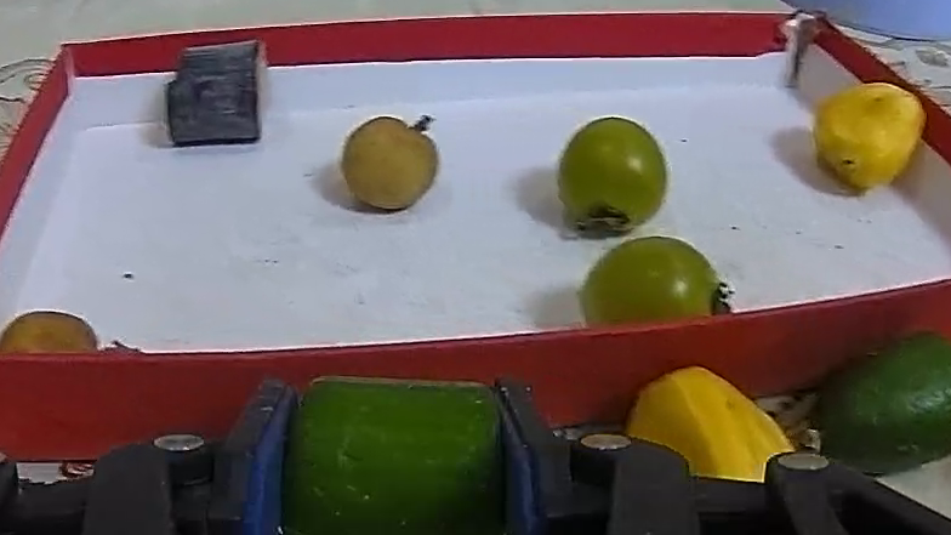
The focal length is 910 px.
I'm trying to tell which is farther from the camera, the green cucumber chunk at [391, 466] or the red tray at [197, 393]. red tray
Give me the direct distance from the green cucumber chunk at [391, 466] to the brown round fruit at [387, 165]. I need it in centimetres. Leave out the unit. 16
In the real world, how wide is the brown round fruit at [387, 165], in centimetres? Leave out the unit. 3
